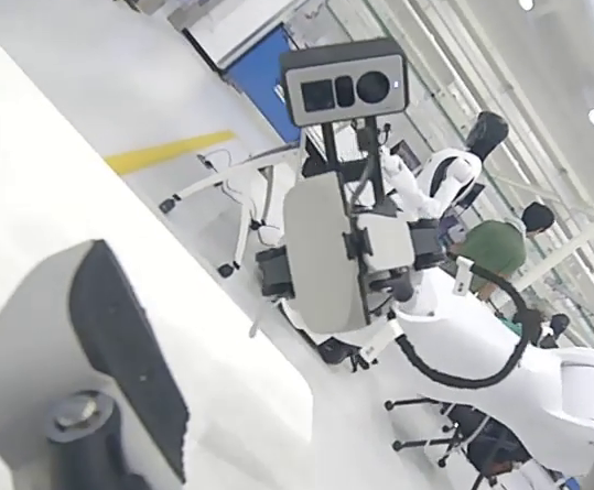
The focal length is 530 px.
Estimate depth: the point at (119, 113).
2.82 metres
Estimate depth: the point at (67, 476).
0.07 metres
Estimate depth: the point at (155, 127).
3.14 metres
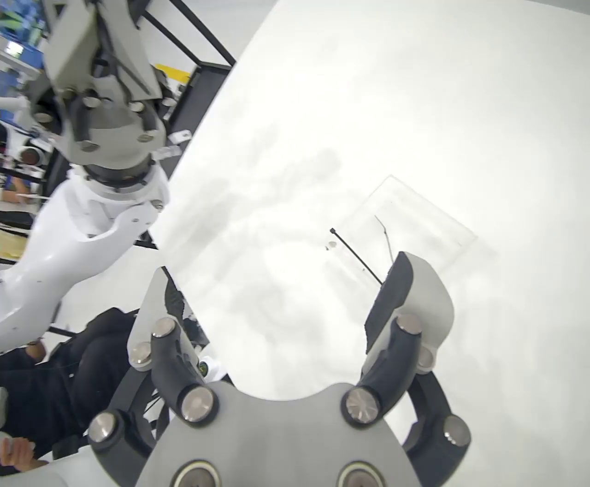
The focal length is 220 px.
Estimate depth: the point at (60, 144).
0.14 metres
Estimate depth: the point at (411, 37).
0.28 metres
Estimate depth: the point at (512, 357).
0.18 metres
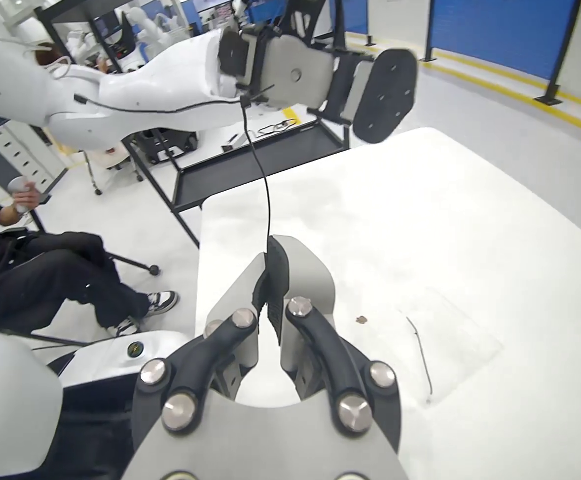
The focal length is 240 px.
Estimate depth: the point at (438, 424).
0.24 metres
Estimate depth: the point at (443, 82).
1.79 metres
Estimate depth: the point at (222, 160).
0.99 metres
